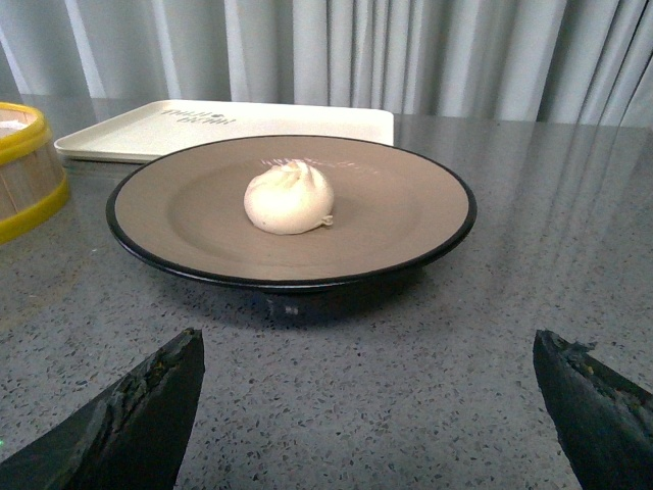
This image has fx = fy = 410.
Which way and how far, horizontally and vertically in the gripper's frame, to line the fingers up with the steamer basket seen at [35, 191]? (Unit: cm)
22.9 centimeters to the left, 4.4 centimeters down.
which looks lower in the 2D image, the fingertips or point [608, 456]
Point [608, 456].
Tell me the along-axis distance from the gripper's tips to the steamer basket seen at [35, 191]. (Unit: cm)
20.9 centimeters.
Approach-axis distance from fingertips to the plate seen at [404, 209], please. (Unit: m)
0.177 meters.
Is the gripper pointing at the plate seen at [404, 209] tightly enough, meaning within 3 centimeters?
No.
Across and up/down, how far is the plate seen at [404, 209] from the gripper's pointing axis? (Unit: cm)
4.4 centimeters to the right, 4.5 centimeters down.
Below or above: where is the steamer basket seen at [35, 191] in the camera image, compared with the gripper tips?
Above.
